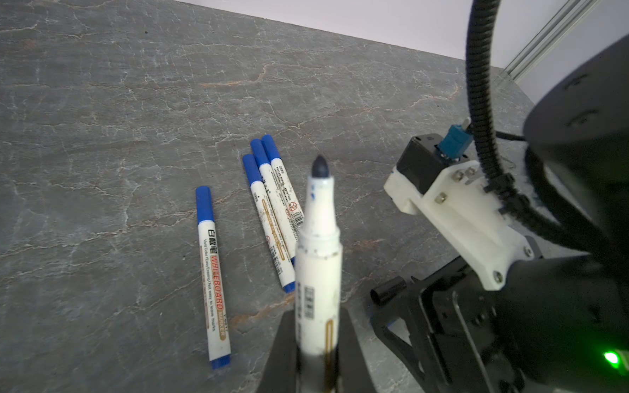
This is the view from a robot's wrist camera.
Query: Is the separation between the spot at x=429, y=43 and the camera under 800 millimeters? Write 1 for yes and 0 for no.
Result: 1
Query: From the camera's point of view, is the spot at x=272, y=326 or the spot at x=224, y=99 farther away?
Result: the spot at x=224, y=99
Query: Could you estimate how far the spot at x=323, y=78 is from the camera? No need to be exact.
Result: 378 millimeters
